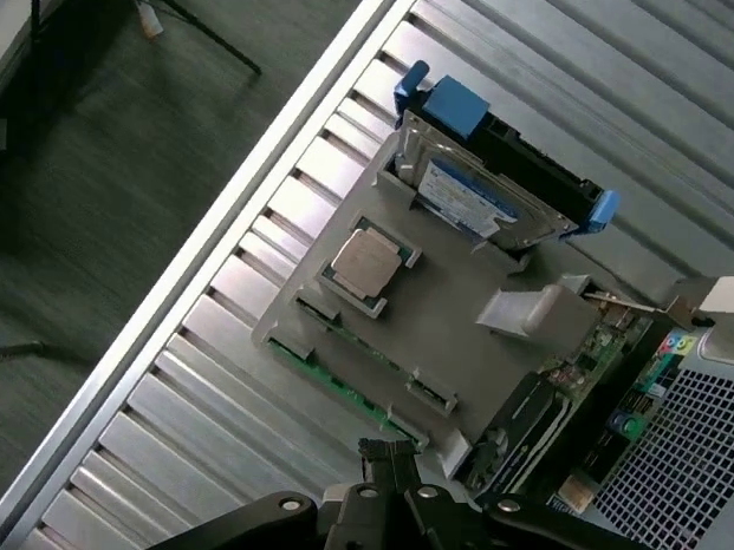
(1) For the log: distance between the CPU @ x=367, y=261 and the back ram @ x=374, y=357? Measure in millimeters.
Solution: Best guess: 72 mm.
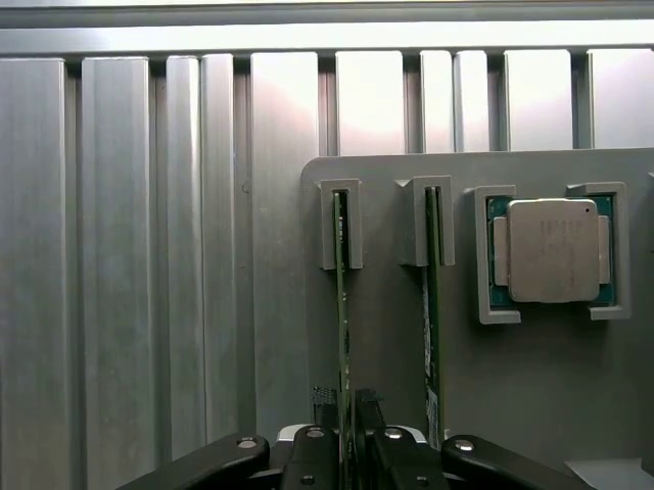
(2) For the log: distance between the square processor chip @ x=552, y=249 and the surface at x=462, y=140? Measure in millimeters.
Solution: Best guess: 63 mm.
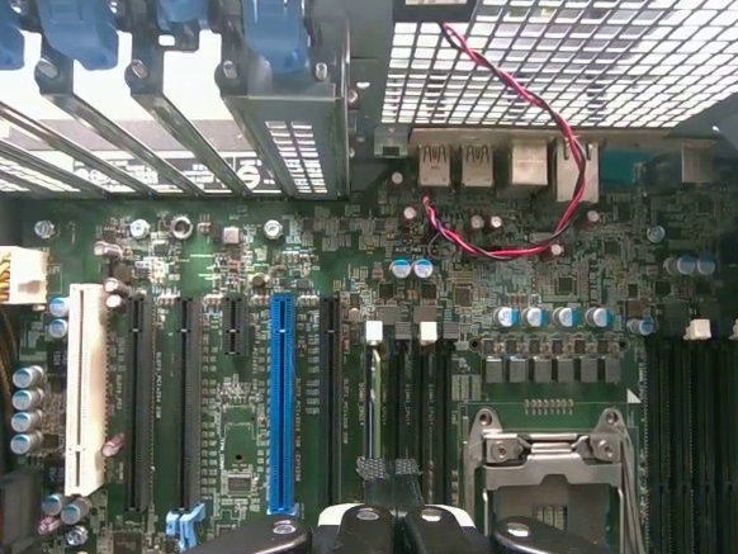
(3) For the log: distance between the metal processor socket @ x=548, y=454 and the surface at x=524, y=524? Measure in millimeters.
Solution: Best guess: 131 mm.
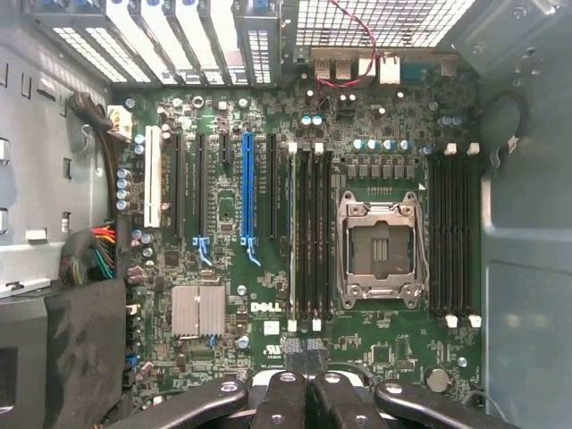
(4) For the log: distance between the socket @ x=381, y=250 and the heatsink @ x=197, y=311? Measure in millimeters.
Solution: Best guess: 167 mm.
